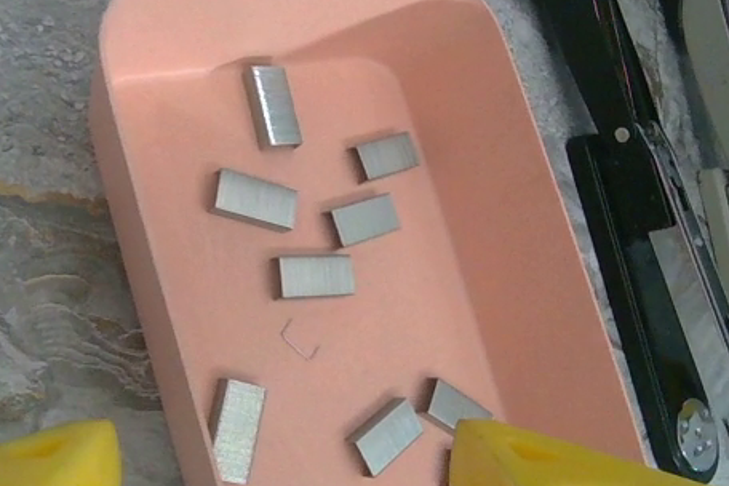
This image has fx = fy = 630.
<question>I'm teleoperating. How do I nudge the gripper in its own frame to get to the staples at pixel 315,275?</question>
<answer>right 0.9 centimetres, down 2.5 centimetres, forward 9.6 centimetres</answer>
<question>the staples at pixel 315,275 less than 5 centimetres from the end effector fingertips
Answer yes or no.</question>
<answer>no</answer>
